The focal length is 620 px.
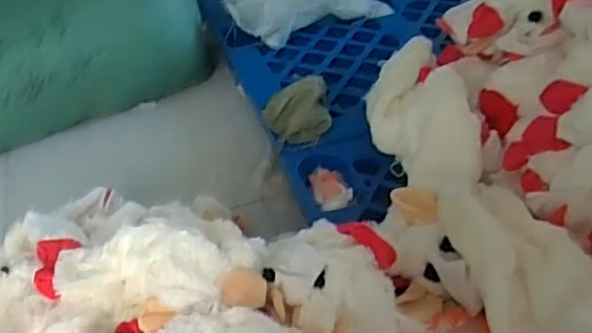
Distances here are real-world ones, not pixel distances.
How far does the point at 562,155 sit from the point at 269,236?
24.00 inches

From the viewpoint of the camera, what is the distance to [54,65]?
1.566 m

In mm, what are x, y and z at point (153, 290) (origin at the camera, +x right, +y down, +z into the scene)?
(-215, 187, 931)

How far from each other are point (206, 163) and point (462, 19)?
0.711m

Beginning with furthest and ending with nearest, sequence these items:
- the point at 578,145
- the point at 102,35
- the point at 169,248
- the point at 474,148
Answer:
the point at 102,35, the point at 474,148, the point at 578,145, the point at 169,248

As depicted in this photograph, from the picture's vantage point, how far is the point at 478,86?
1.389 metres

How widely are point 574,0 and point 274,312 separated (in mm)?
775

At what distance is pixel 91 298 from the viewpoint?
38.12 inches

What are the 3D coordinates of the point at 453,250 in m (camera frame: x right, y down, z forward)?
(0.254, 0.136, 1.015)

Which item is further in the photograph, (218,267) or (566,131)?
(566,131)

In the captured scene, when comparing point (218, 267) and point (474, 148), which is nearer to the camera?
point (218, 267)

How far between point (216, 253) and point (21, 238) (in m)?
0.454

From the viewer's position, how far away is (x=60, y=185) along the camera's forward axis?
1547 millimetres

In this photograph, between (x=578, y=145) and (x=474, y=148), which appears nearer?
(x=578, y=145)

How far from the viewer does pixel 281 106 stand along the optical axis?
4.778 ft

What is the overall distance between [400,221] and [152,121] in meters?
0.914

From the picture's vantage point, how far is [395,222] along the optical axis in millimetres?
1118

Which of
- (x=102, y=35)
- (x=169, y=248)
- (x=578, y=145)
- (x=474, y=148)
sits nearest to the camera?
(x=169, y=248)

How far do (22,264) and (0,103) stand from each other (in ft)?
1.939

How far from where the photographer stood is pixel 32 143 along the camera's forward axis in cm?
168.9

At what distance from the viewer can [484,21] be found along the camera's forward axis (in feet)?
4.646

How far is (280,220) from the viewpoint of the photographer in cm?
140.1

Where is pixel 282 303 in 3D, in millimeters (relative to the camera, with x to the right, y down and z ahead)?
(-21, 214, 973)
